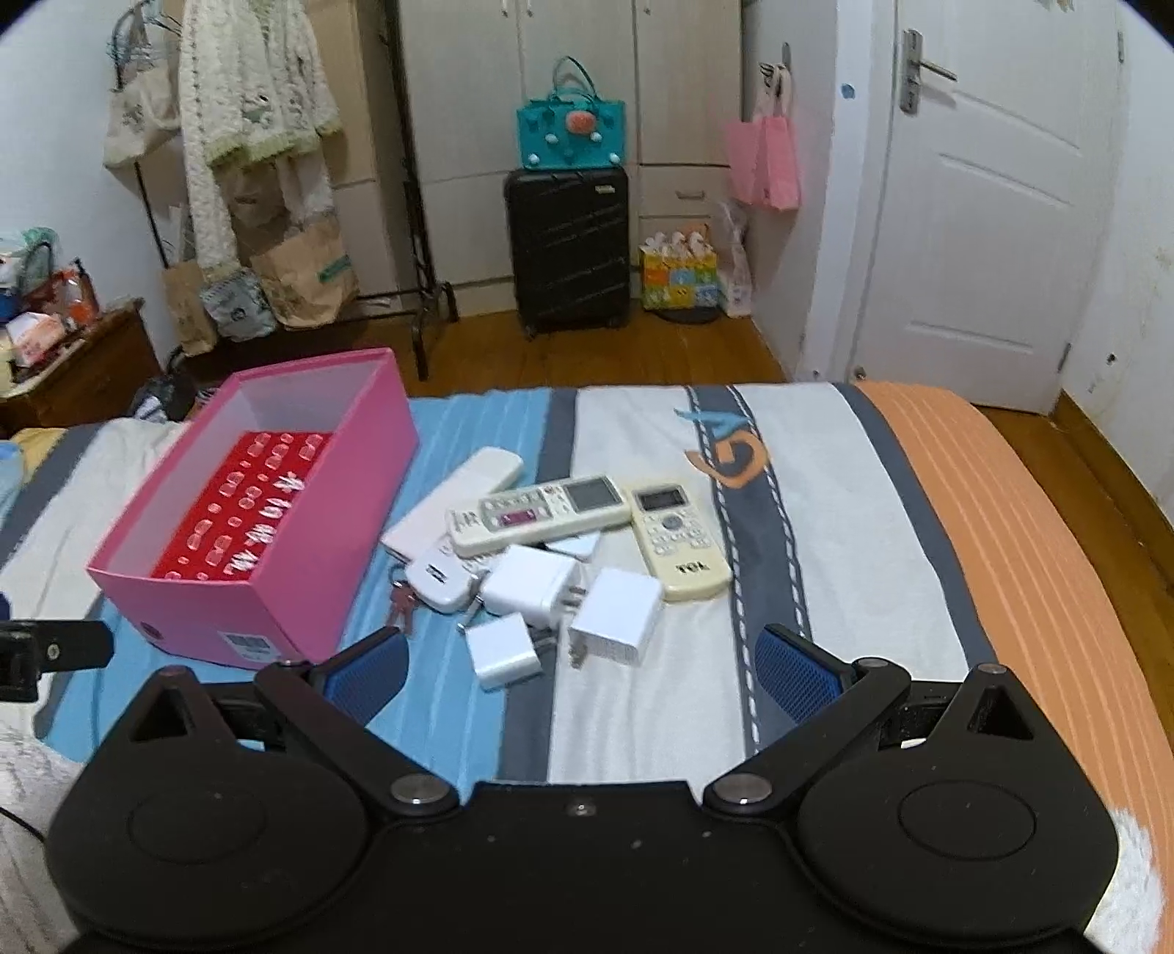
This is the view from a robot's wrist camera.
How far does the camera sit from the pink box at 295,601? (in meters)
The depth is 0.317 m.
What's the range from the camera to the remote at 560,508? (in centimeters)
Around 42.5 cm.
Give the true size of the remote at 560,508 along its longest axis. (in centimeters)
It's 14.1 cm long.
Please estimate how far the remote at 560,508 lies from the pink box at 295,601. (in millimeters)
About 210 mm, straight-line.
